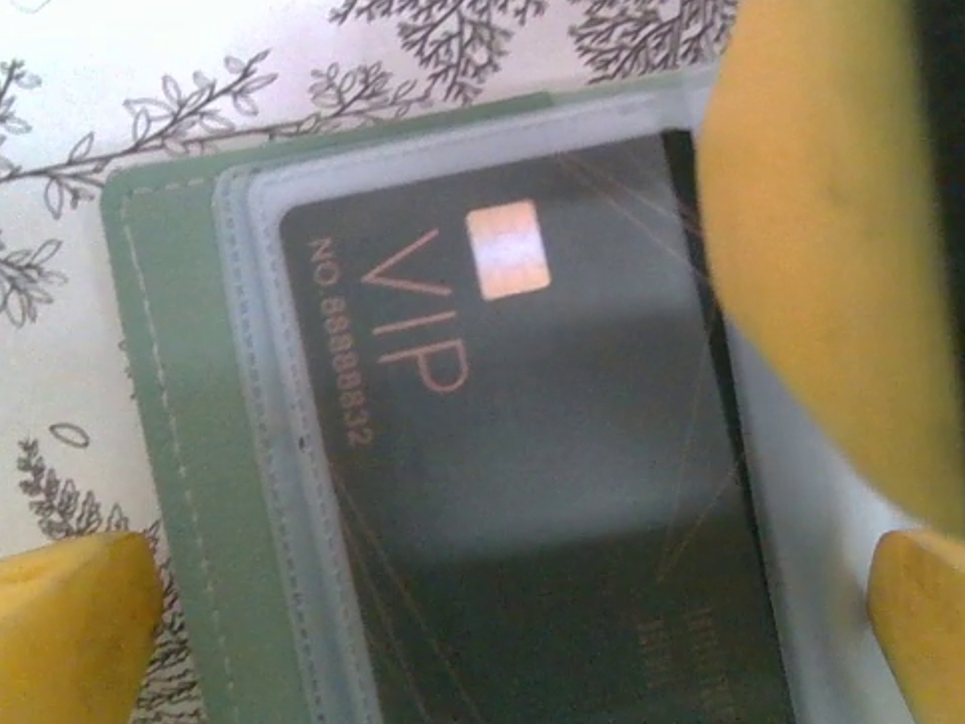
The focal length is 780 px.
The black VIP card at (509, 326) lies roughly 29 millimetres from the fingertips.
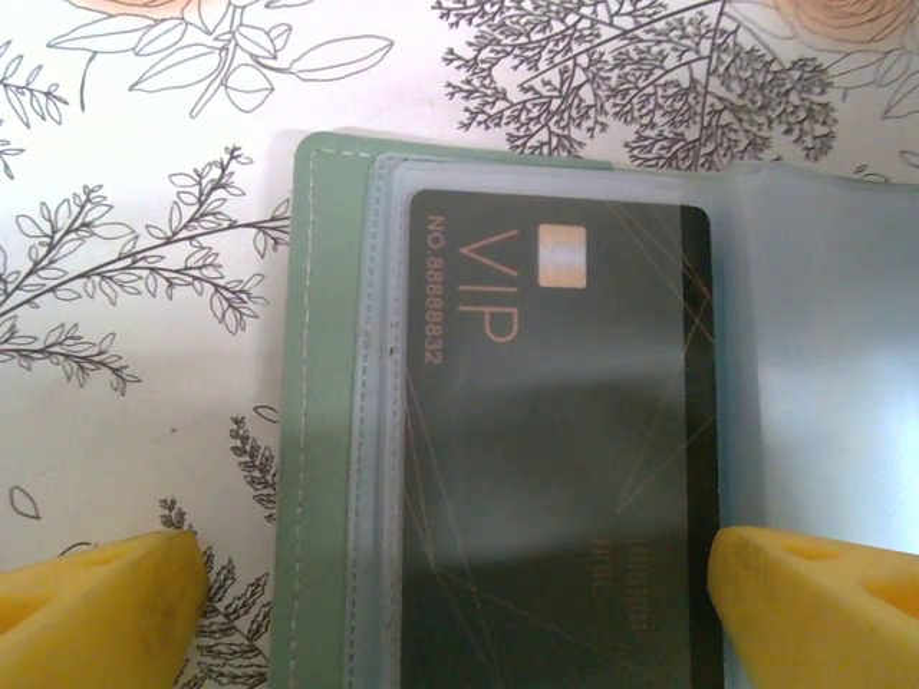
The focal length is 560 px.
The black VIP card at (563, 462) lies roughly 21 millimetres from the fingertips.
